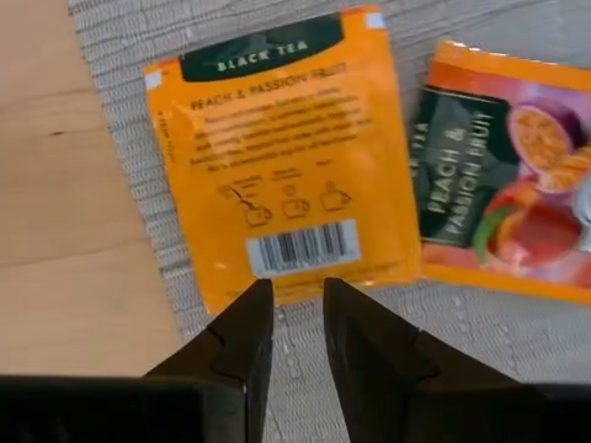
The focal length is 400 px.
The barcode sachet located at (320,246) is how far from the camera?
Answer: ~11.3 cm
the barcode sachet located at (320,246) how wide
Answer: ~1.2 cm
